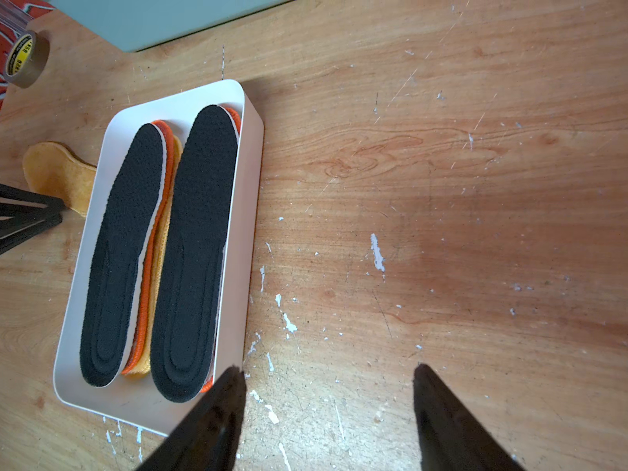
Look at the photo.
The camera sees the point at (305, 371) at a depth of 0.21 m.
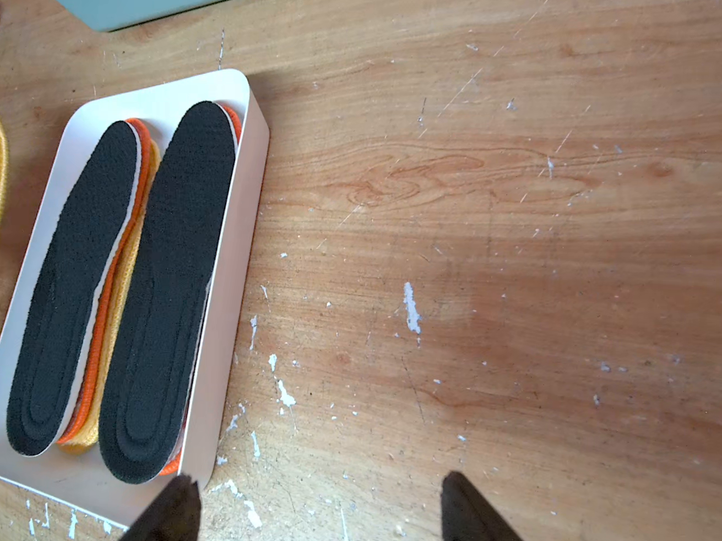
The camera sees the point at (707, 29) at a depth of 0.22 m.
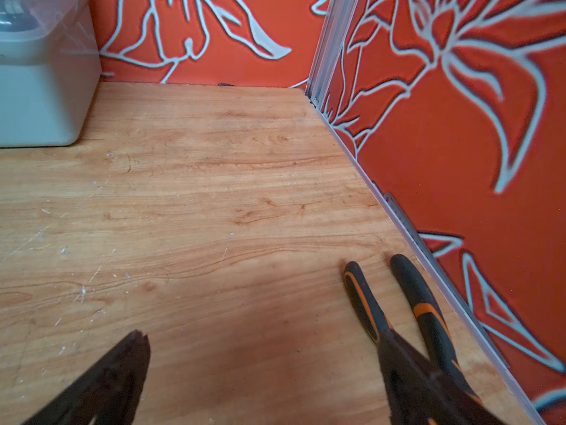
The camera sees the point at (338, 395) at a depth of 0.17 m.
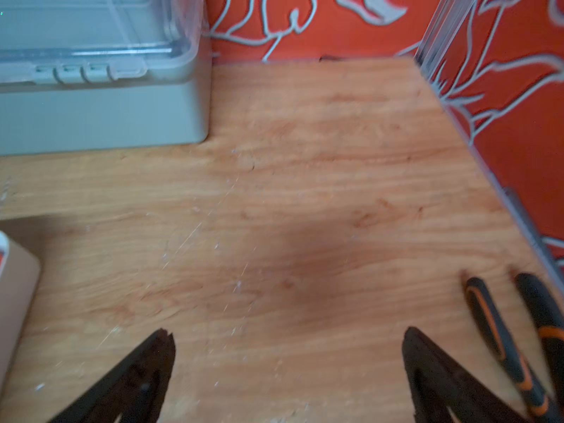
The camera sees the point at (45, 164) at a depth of 0.29 m.
